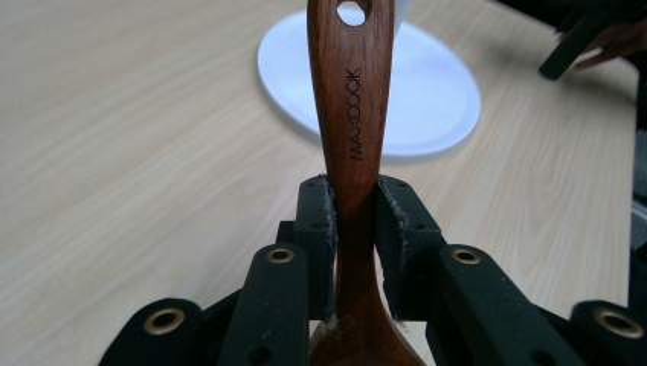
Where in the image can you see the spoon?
(351, 160)

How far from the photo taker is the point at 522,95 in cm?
34.6

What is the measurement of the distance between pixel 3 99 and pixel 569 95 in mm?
513

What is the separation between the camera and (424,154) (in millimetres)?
258

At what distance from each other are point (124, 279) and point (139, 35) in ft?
0.750

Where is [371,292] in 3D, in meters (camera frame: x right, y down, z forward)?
(0.014, 0.031, 0.094)

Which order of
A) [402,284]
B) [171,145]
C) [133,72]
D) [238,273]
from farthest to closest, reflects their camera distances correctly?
[133,72]
[171,145]
[238,273]
[402,284]

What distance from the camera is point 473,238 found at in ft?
0.753

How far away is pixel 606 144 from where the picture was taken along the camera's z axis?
1.061 feet

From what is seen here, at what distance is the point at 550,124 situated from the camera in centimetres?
32.5

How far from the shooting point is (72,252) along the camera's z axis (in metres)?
0.179

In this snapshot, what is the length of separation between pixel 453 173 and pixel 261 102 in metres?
0.165

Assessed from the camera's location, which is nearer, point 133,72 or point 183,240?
point 183,240

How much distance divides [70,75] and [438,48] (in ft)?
1.109

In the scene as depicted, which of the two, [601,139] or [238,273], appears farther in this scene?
[601,139]

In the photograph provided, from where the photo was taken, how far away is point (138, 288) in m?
0.175

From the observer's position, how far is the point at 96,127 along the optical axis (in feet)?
0.754

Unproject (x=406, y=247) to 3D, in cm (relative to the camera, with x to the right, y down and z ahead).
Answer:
(1.8, 1.4, 7.3)
